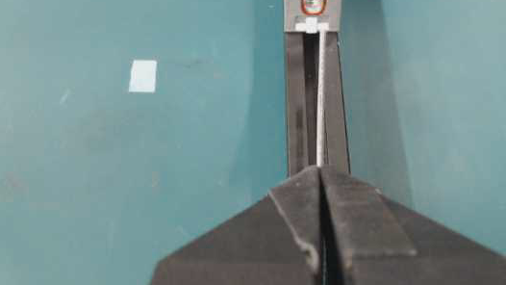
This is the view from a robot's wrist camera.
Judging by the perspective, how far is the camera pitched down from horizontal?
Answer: 54 deg
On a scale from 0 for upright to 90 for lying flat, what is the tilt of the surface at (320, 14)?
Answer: 2 deg
